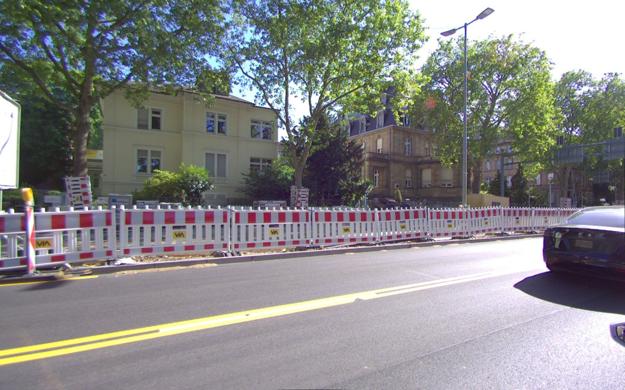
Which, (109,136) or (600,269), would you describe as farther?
(109,136)

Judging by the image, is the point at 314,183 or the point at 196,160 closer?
the point at 196,160

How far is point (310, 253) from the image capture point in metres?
8.26

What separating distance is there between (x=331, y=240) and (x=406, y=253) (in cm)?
205

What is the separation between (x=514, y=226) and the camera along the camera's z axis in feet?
44.2

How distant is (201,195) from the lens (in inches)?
1083

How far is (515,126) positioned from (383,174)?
15.5 meters

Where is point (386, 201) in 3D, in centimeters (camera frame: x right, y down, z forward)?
(600, 35, 2691)

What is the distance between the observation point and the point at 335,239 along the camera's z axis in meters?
8.98

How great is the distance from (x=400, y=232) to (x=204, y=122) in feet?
74.6

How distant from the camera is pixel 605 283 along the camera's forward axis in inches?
229

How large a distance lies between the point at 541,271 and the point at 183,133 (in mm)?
26314

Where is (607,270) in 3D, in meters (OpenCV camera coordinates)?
(4.58, 1.10, 5.01)

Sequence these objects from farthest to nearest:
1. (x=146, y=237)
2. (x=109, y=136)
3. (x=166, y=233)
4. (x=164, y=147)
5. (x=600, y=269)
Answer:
(x=164, y=147), (x=109, y=136), (x=166, y=233), (x=146, y=237), (x=600, y=269)

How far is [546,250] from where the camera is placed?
19.1ft

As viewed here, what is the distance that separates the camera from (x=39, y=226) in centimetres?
563

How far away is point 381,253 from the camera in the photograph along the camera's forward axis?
29.9ft

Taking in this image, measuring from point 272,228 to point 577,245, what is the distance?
16958 millimetres

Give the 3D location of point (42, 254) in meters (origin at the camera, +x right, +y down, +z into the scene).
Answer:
(-4.83, 0.98, 5.67)

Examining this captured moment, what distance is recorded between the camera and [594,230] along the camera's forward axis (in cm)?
533

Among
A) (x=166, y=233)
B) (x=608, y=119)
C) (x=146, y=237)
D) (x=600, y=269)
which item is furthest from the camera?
(x=608, y=119)

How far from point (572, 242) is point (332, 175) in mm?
23752
